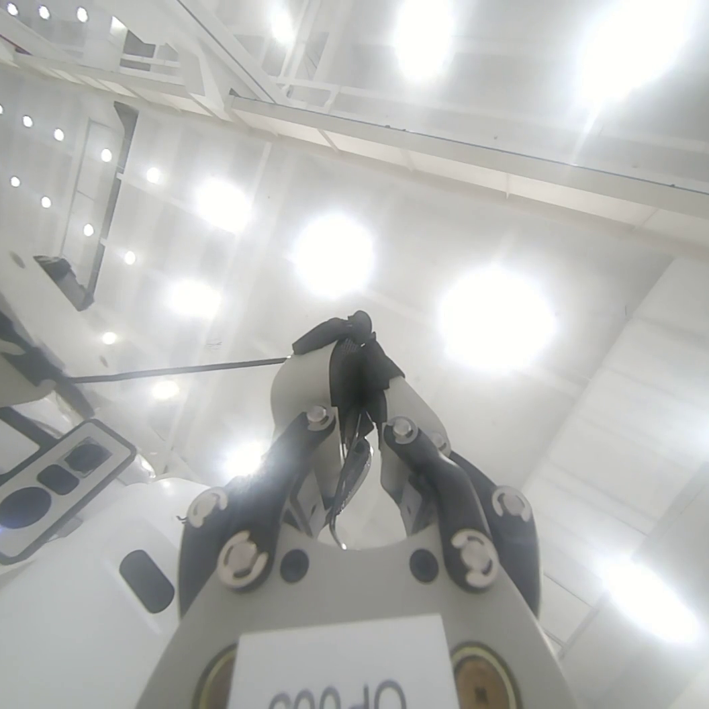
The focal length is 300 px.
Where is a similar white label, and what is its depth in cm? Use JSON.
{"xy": [393, 663], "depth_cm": 4.7}
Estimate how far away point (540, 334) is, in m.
3.86
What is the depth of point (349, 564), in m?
0.06
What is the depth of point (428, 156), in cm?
371.7
